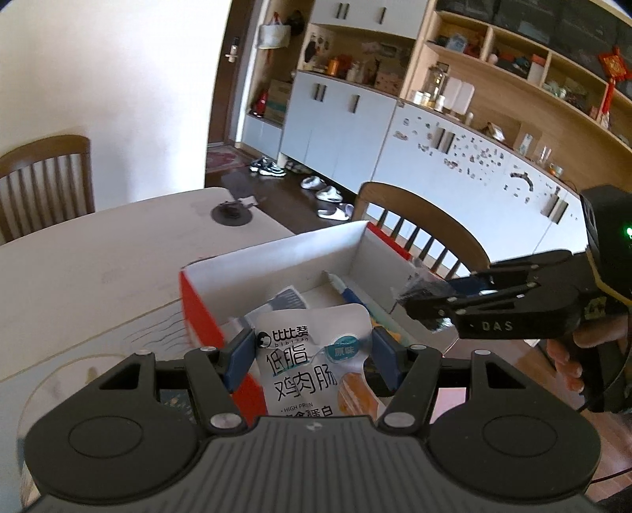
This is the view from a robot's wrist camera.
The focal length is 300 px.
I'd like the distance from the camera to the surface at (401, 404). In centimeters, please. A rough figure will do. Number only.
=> 7
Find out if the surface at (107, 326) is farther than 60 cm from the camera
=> no
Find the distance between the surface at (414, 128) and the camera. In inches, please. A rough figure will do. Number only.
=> 68
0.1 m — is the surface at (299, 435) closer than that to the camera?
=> yes
